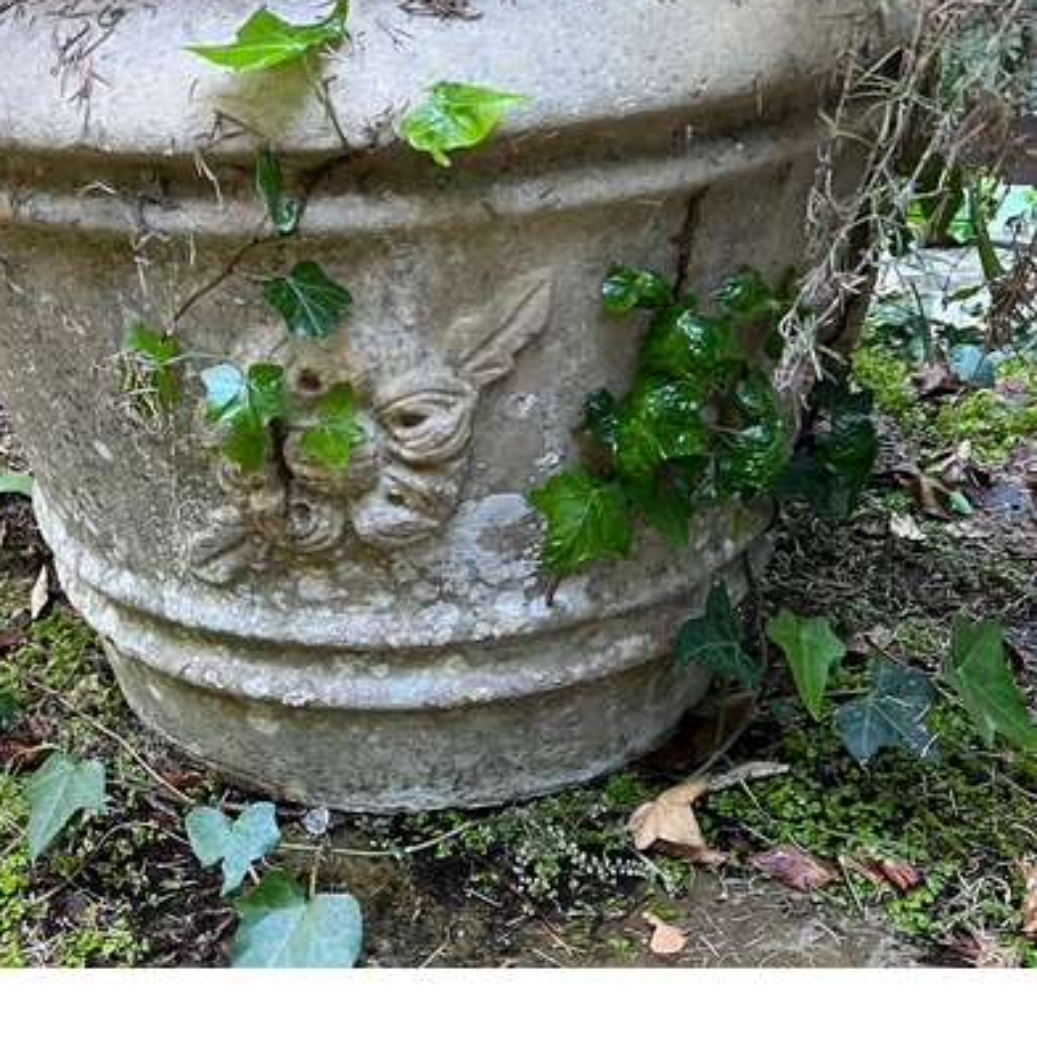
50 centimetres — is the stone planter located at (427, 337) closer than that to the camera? No
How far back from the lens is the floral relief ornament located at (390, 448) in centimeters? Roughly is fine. Approx. 110 centimetres
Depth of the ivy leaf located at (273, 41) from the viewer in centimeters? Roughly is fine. Approx. 98 centimetres
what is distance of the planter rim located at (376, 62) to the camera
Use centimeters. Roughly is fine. Approx. 100 centimetres
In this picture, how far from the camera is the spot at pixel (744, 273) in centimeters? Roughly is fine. Approx. 112 centimetres
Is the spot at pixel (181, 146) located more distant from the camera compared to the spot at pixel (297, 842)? No
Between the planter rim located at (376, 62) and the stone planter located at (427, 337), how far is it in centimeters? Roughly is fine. Approx. 15 centimetres
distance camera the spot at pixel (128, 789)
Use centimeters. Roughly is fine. Approx. 130 centimetres
